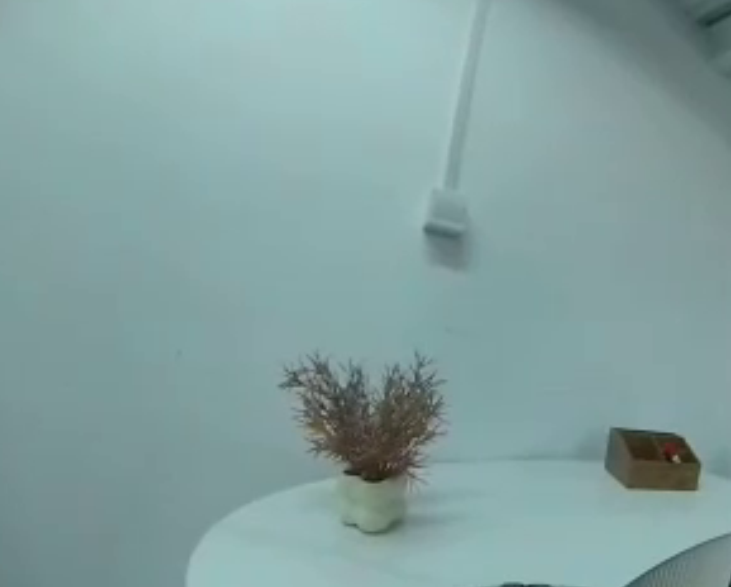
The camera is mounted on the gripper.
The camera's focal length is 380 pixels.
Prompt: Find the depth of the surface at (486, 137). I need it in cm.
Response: 95.6 centimetres.

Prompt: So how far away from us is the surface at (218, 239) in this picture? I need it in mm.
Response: 855 millimetres.

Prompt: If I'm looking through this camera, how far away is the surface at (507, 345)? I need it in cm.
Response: 90.7 centimetres.

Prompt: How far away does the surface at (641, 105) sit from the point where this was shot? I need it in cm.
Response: 105.2 centimetres.

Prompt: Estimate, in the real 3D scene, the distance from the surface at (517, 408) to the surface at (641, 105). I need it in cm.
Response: 110.3 centimetres.

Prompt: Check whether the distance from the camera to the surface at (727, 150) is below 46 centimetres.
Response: No.

